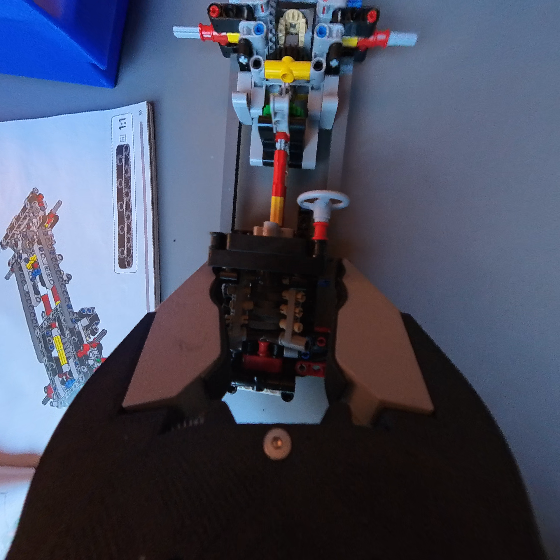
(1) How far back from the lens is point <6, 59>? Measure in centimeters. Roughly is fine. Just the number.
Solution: 16
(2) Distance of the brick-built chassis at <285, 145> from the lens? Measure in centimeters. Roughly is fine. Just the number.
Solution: 13
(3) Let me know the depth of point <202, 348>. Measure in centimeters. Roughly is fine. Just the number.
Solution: 8
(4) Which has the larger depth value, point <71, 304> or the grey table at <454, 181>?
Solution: point <71, 304>
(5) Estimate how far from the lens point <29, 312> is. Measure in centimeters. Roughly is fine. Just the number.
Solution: 17
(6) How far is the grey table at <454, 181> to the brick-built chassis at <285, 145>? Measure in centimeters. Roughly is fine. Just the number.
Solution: 11
